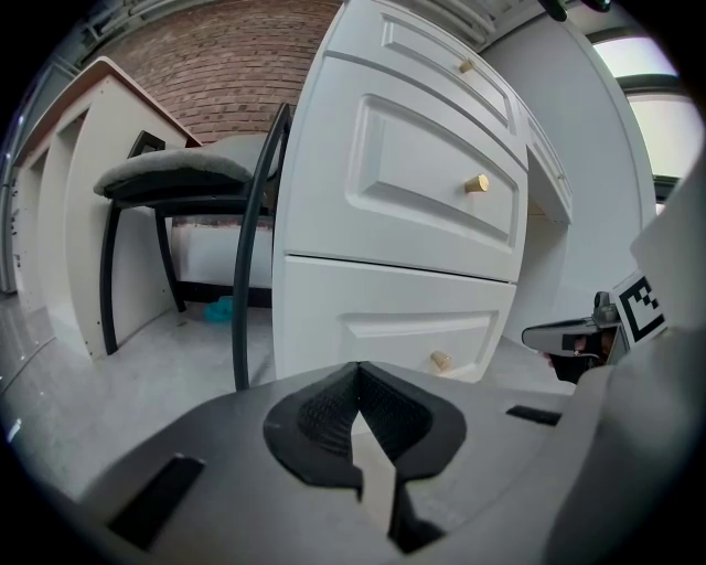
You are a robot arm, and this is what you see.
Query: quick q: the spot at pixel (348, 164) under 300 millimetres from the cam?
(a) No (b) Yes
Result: b
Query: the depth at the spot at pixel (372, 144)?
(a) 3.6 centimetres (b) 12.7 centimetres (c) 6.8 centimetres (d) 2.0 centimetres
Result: b
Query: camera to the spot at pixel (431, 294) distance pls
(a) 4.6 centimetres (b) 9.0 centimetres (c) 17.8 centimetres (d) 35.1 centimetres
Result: c
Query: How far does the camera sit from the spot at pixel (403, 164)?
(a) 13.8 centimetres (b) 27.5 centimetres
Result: a
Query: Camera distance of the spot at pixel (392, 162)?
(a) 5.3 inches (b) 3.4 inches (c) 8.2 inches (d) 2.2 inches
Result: a
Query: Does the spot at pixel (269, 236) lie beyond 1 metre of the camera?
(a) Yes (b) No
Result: b
